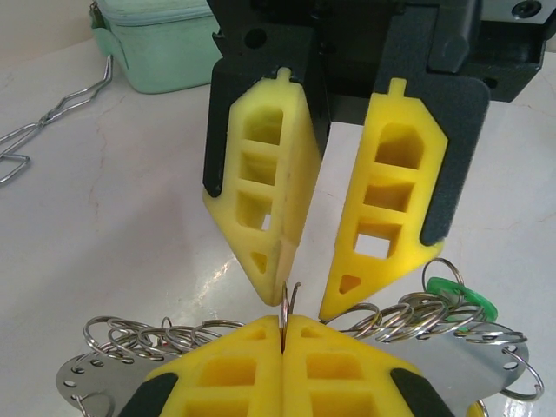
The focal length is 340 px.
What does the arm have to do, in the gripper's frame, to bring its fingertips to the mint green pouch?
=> left 13.5 centimetres, up 7.8 centimetres, forward 34.4 centimetres
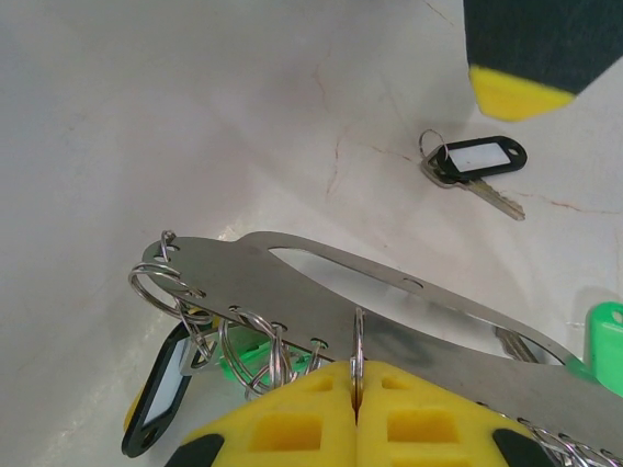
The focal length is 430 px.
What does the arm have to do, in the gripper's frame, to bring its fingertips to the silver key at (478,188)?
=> right 5.7 centimetres, up 0.1 centimetres, forward 12.1 centimetres
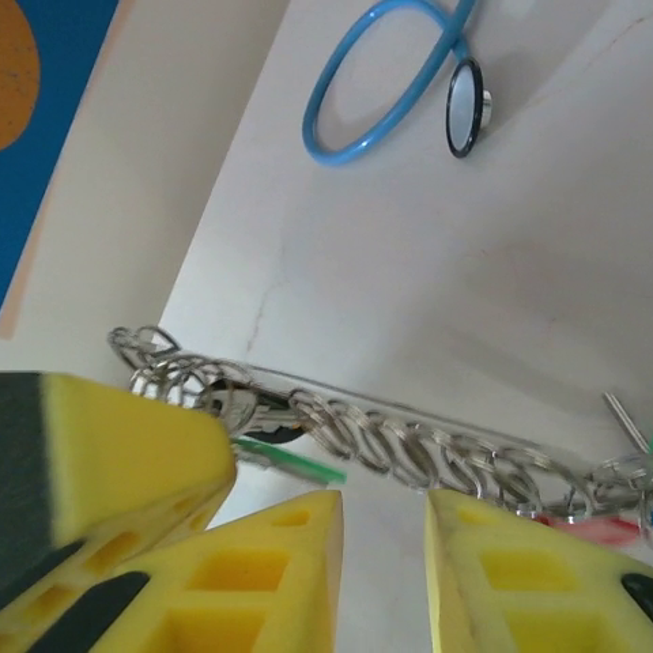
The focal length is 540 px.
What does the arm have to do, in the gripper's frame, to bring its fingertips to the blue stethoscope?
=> right 4.1 centimetres, up 5.4 centimetres, forward 20.9 centimetres
